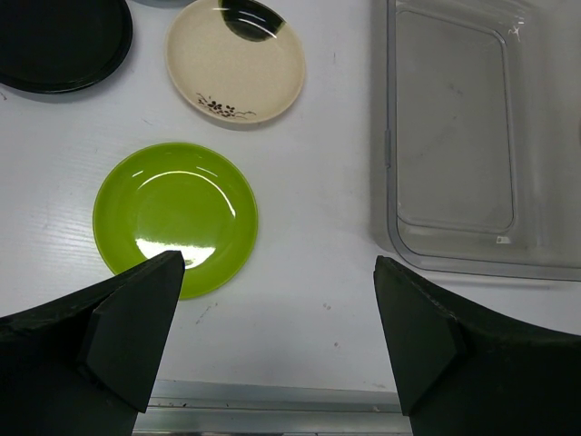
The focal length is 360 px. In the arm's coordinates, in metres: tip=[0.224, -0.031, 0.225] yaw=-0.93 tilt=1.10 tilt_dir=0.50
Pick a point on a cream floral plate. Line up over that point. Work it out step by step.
Cream floral plate: pixel (234, 56)
Spot straight below the gripper: (226, 278)
Offset right in the picture ≈ -0.002 m
Offset up in the picture ≈ 0.243 m
Picture right, in the arm's axes = (cos(yaw), sin(yaw)) = (cos(-0.93), sin(-0.93)) = (0.598, -0.802)
Picture up, in the arm's axes = (-sin(yaw), cos(yaw)) = (0.802, 0.598)
Move = offset right * picture right + offset up * picture up = -0.002 * (0.598, -0.802) + 0.243 * (0.802, 0.598) = (0.194, 0.147) m
New position = tip + move = (0.224, -0.031) + (0.194, 0.147) = (0.418, 0.116) m
Distance to move = sqrt(0.194^2 + 0.147^2) = 0.243 m
Lined up already (within 0.02 m)? 0.243 >= 0.02, so no
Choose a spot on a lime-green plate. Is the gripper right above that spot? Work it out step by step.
Lime-green plate: pixel (174, 195)
Spot straight below the gripper: (226, 278)
Offset right in the picture ≈ -0.054 m
Offset up in the picture ≈ 0.080 m
Picture right, in the arm's axes = (cos(yaw), sin(yaw)) = (cos(-0.93), sin(-0.93)) = (0.598, -0.802)
Picture up, in the arm's axes = (-sin(yaw), cos(yaw)) = (0.802, 0.598)
Move = offset right * picture right + offset up * picture up = -0.054 * (0.598, -0.802) + 0.080 * (0.802, 0.598) = (0.032, 0.091) m
New position = tip + move = (0.224, -0.031) + (0.032, 0.091) = (0.256, 0.060) m
Distance to move = sqrt(0.032^2 + 0.091^2) = 0.096 m
Lined up (within 0.02 m)? 0.096 >= 0.02, so no
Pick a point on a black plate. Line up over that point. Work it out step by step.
Black plate: pixel (61, 45)
Spot straight below the gripper: (226, 278)
Offset right in the picture ≈ -0.170 m
Offset up in the picture ≈ 0.220 m
Picture right, in the arm's axes = (cos(yaw), sin(yaw)) = (cos(-0.93), sin(-0.93)) = (0.598, -0.802)
Picture up, in the arm's axes = (-sin(yaw), cos(yaw)) = (0.802, 0.598)
Move = offset right * picture right + offset up * picture up = -0.170 * (0.598, -0.802) + 0.220 * (0.802, 0.598) = (0.075, 0.268) m
New position = tip + move = (0.224, -0.031) + (0.075, 0.268) = (0.299, 0.237) m
Distance to move = sqrt(0.075^2 + 0.268^2) = 0.278 m
Lined up already (within 0.02 m)? 0.278 >= 0.02, so no
